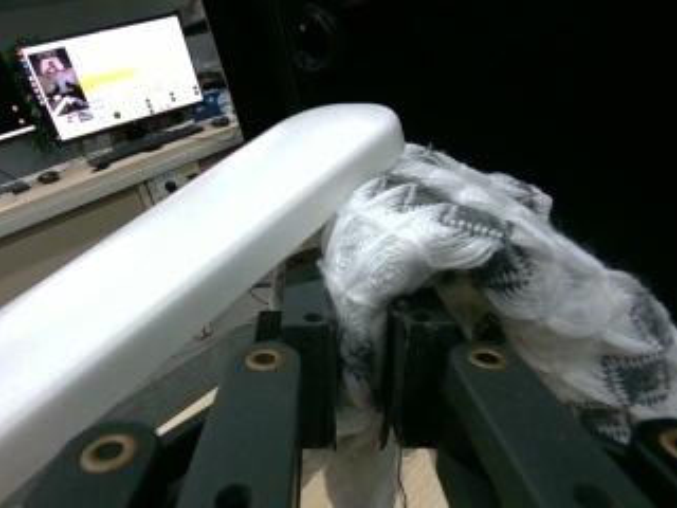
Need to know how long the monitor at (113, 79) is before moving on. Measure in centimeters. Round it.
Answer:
59
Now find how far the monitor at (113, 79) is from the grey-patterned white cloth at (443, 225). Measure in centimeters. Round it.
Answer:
196
